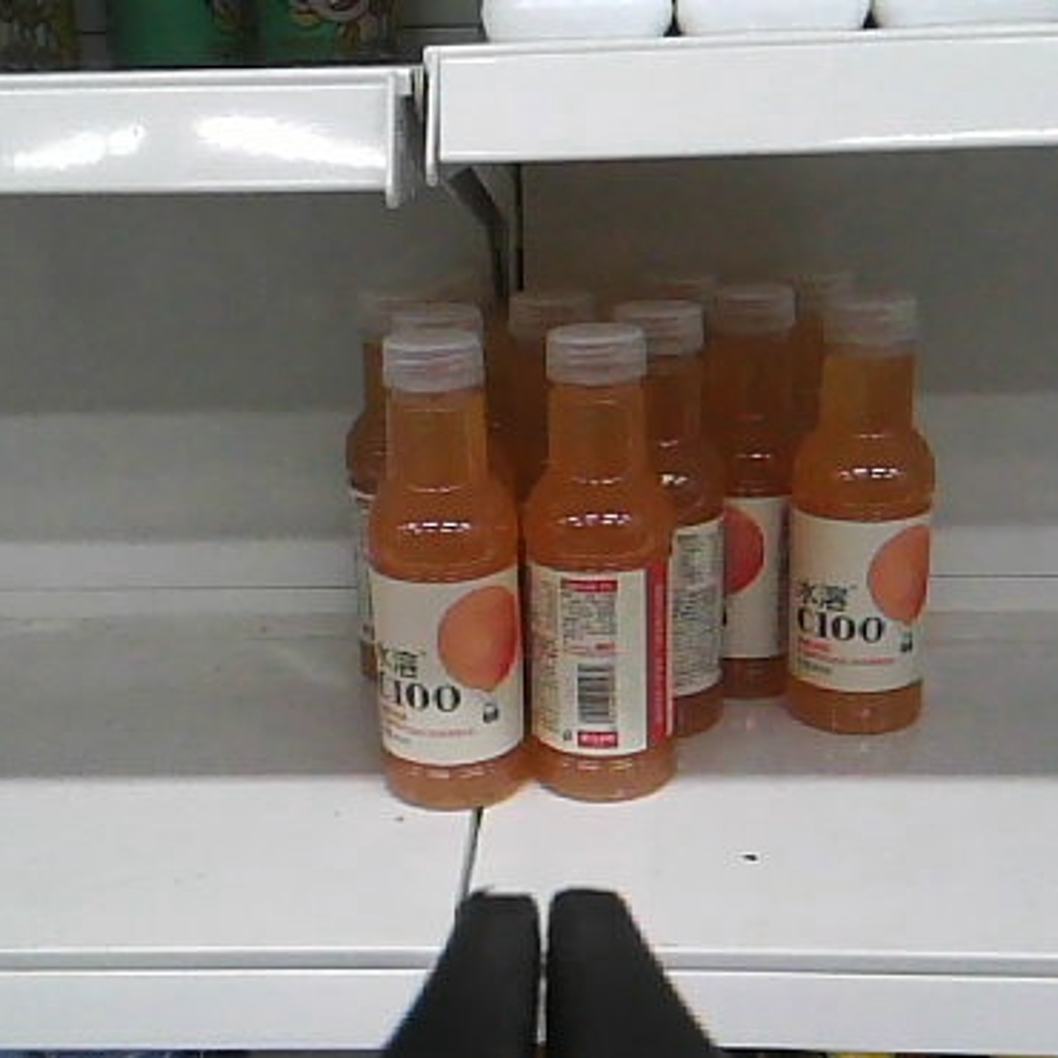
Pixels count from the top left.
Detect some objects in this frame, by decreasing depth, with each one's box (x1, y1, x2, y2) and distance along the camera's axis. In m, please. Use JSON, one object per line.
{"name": "orange sauce bottle", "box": [346, 292, 426, 678], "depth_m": 0.673}
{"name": "orange sauce bottle", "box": [792, 269, 855, 435], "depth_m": 0.666}
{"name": "orange sauce bottle", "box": [706, 283, 798, 698], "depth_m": 0.652}
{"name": "orange sauce bottle", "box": [500, 289, 595, 500], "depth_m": 0.629}
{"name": "orange sauce bottle", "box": [786, 295, 935, 735], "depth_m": 0.618}
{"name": "orange sauce bottle", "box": [612, 300, 723, 738], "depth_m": 0.611}
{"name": "orange sauce bottle", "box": [523, 323, 675, 801], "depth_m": 0.563}
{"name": "orange sauce bottle", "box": [369, 329, 529, 809], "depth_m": 0.560}

